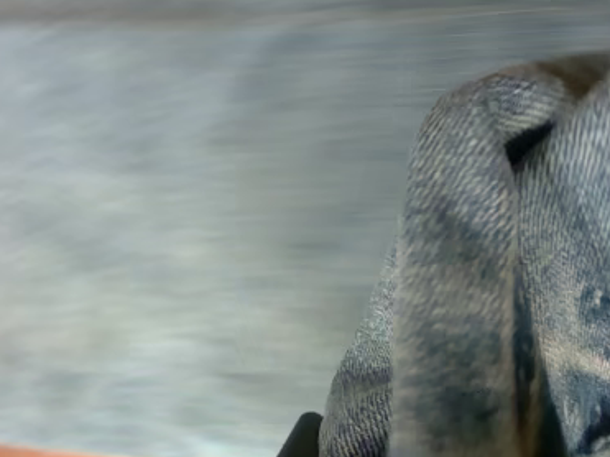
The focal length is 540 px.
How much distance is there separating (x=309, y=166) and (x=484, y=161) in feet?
0.29

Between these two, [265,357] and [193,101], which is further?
[265,357]

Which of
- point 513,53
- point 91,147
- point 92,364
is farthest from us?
point 92,364

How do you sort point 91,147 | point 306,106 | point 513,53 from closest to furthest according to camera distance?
1. point 513,53
2. point 306,106
3. point 91,147

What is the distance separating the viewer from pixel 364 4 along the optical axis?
141mm

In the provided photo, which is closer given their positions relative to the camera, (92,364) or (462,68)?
(462,68)

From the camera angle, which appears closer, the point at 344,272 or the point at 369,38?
the point at 369,38

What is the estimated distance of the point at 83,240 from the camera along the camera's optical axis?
0.669 ft

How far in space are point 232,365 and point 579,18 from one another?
0.16 m

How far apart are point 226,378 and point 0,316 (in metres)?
0.11

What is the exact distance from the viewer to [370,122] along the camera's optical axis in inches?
5.96

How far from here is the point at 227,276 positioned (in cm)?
18.7

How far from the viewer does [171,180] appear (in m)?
0.18

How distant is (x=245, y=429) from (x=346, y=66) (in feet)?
0.47

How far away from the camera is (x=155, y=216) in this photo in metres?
0.19

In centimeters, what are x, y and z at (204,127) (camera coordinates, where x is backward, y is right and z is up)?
(-17.0, -3.1, 3.2)

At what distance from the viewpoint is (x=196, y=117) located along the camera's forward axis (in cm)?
17.0

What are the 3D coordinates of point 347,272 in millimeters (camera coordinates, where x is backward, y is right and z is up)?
(-170, 14, -14)

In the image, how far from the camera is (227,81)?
0.531ft

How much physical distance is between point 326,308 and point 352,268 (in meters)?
0.02

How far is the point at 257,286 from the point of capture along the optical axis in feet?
0.60

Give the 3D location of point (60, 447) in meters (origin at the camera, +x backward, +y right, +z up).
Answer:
(-0.256, -0.116, -0.105)

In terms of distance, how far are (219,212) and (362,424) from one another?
112mm
